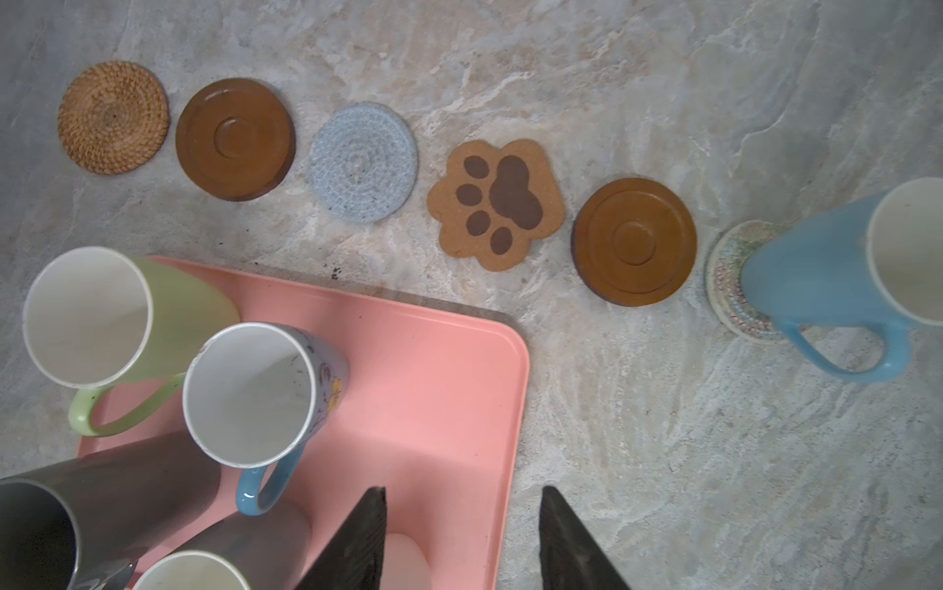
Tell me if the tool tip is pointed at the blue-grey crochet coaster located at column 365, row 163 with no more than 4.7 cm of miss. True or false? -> False
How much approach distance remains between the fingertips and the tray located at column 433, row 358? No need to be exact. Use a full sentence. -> In the pointing direction, the distance still to close between the jaws and the tray is 20 cm.
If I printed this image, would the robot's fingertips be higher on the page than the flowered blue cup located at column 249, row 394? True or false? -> False.
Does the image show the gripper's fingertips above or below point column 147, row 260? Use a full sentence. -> In the image, the gripper's fingertips are below point column 147, row 260.
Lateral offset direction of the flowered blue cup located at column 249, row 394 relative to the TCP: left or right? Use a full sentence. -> The side of the gripper that the flowered blue cup located at column 249, row 394 is on is the left.
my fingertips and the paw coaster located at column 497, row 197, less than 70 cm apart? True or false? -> True
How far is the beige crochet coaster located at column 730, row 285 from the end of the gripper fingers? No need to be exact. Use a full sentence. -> Measured from the fingertips, the beige crochet coaster located at column 730, row 285 is 34 cm away.
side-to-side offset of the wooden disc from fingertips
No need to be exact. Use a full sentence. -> The lateral offset of the wooden disc from the gripper fingertips is 21 cm left.
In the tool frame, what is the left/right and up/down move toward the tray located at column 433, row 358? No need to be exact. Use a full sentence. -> To line the gripper up with the tray located at column 433, row 358 in its own frame, it should move 2 cm left and 8 cm down.
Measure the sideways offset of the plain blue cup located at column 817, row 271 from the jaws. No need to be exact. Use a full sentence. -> To be in line with the plain blue cup located at column 817, row 271, the fingertips should slide 25 cm right.
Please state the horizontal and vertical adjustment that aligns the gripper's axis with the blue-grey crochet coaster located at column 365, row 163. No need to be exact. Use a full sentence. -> To line the gripper up with the blue-grey crochet coaster located at column 365, row 163 in its own frame, it should move 8 cm left and 7 cm up.
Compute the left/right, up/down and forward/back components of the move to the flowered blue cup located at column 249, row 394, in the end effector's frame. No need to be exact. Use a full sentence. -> The fingertips will meet the flowered blue cup located at column 249, row 394 after a gripper-frame move of 15 cm left, 7 cm down and 14 cm forward.
